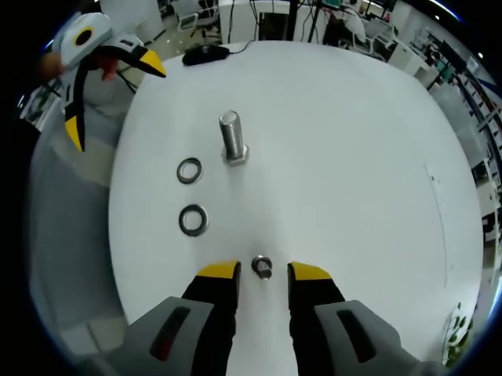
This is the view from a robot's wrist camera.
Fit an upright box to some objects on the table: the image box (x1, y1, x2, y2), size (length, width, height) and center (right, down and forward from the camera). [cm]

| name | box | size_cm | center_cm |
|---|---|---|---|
| large silver bolt | [252, 255, 272, 280] | [2.2, 1.9, 1.8] | [1.1, 7.7, 15.0] |
| large silver bolt | [219, 110, 249, 166] | [3.1, 2.3, 6.7] | [-1.9, -4.8, 16.8] |

